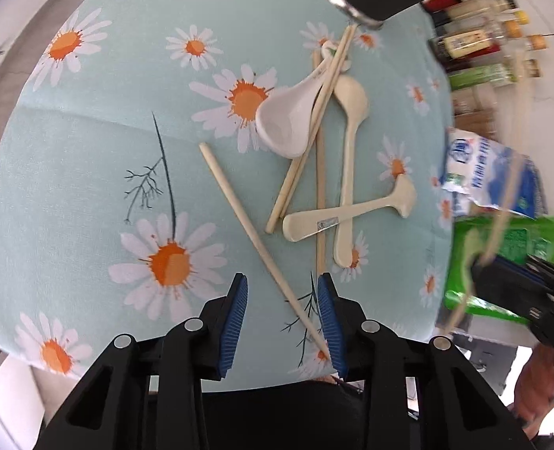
farther from lens, the point at column 355, row 319 or the point at column 163, row 46 ... The point at column 163, row 46
point-to-point distance the point at column 240, row 15–the point at column 318, row 262 ... 18.9 cm
camera range to the point at column 138, row 376 ... 5.8 cm
